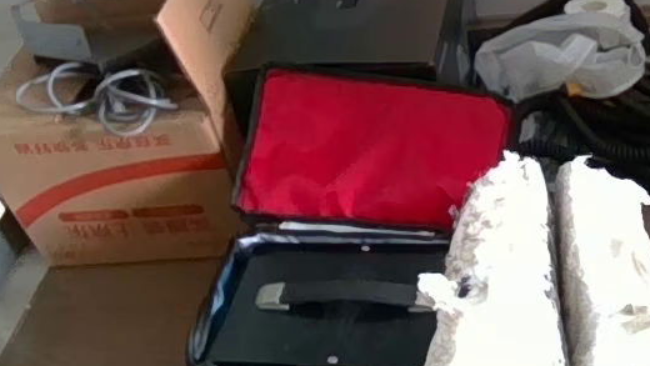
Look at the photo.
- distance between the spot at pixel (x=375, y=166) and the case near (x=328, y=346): 21.5 cm
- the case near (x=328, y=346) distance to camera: 77.6 cm
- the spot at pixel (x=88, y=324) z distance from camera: 108.6 cm
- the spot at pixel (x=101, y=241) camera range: 112.9 cm
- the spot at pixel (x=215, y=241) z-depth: 109.3 cm
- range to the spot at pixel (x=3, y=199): 111.8 cm
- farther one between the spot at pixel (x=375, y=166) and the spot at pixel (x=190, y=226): the spot at pixel (x=190, y=226)
